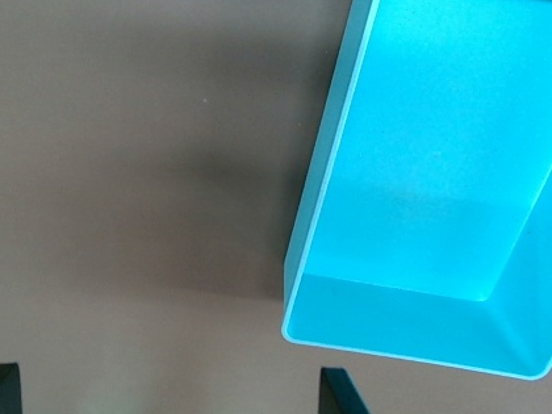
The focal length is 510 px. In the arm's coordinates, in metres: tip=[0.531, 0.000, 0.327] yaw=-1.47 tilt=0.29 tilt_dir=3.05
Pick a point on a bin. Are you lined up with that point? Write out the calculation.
Bin: pixel (337, 195)
Where the gripper would land: (212, 118)
Error right in the picture ~ 0.120 m
Error up in the picture ~ -0.075 m
Picture right, in the arm's axes = (cos(yaw), sin(yaw)) = (cos(-1.47), sin(-1.47)) = (0.101, -0.995)
Picture up, in the arm's axes = (-sin(yaw), cos(yaw)) = (0.995, 0.101)
Move = error right * picture right + error up * picture up = 0.120 * (0.101, -0.995) + (-0.075) * (0.995, 0.101) = (-0.063, -0.127) m
Target = tip + move = (0.531, 0.000) + (-0.063, -0.127) = (0.468, -0.127) m
Length of the move = sqrt((-0.063)**2 + (-0.127)**2) = 0.142 m
Lined up (within 0.02 m)? 0.142 >= 0.02, so no
